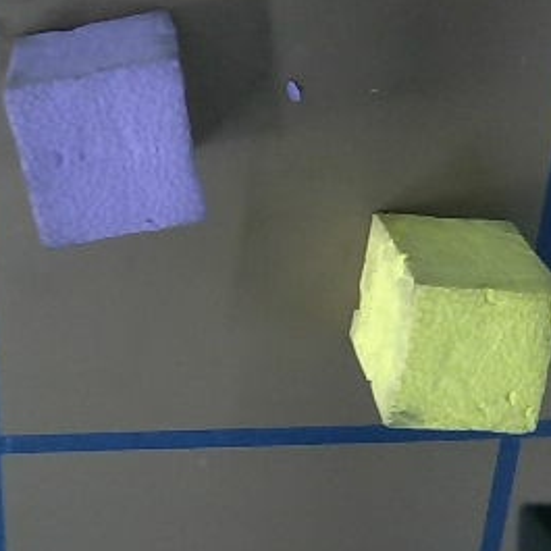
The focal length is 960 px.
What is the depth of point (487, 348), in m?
0.33
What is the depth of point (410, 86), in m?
0.36
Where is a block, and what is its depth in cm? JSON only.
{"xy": [460, 317], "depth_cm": 32.7}
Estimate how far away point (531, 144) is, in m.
0.38
